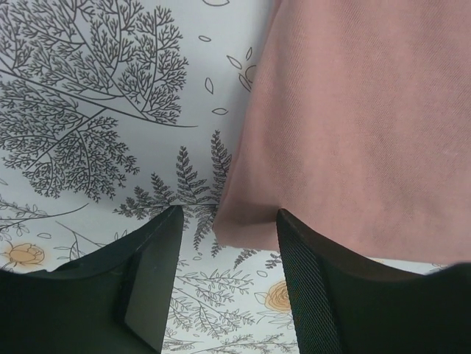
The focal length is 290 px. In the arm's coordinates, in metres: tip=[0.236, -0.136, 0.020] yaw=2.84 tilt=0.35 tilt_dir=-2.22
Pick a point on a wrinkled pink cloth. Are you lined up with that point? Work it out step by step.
Wrinkled pink cloth: at (355, 143)
Where the gripper would land: (225, 207)
Offset right in the picture: about 0.065 m
Offset up in the picture: about 0.035 m
Picture right, in the arm's axes = (cos(yaw), sin(yaw)) = (cos(2.84), sin(2.84)) = (-0.955, 0.297)
Picture up, in the arm's axes = (-sin(yaw), cos(yaw)) = (-0.297, -0.955)
Move = offset right * picture right + offset up * picture up = 0.065 * (-0.955, 0.297) + 0.035 * (-0.297, -0.955) = (-0.072, -0.014) m
Target = tip + move = (0.236, -0.136) + (-0.072, -0.014) = (0.164, -0.150) m
Distance to move = sqrt((-0.072)^2 + (-0.014)^2) = 0.073 m
Lined up (within 0.02 m)? 0.073 >= 0.02, so no
